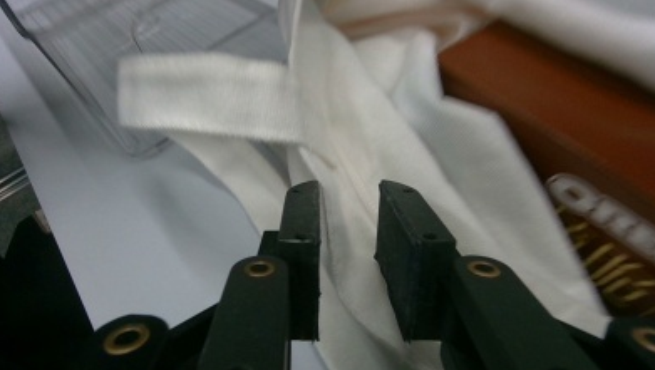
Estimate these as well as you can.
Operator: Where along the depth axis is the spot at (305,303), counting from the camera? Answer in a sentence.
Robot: The spot at (305,303) sits about 7.7 centimeters away.
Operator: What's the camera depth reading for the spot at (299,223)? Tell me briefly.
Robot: Depth: 8.2 centimeters.
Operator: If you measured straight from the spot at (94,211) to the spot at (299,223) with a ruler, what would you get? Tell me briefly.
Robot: About 14.5 centimeters.
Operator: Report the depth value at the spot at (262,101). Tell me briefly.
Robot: 14.0 centimeters, roughly.
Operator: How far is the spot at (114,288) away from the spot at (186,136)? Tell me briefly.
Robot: roughly 7.2 centimeters
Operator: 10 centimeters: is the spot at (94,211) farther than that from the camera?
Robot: yes
